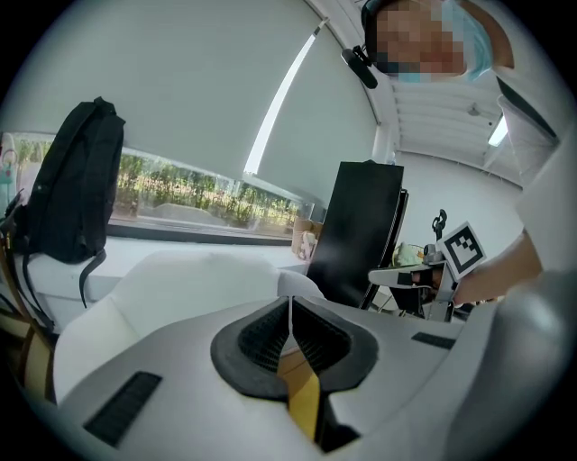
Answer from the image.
Is it the case that pixel [401, 240] lies farther from the camera than pixel [248, 199]? Yes or no? Answer: yes
How far is it from pixel [232, 288] over to pixel [248, 199]? Use millimeters. Answer: approximately 636 millimetres
How far would I have to move to get from pixel [331, 261] to pixel [401, 240] in a straight line? Use millimeters. Answer: approximately 2518 millimetres
In this image, which is closer: pixel [247, 221] or pixel [343, 165]? Answer: pixel [343, 165]
How far is pixel [343, 165] away from pixel [247, 221]? Use millimeters. Answer: approximately 706 millimetres
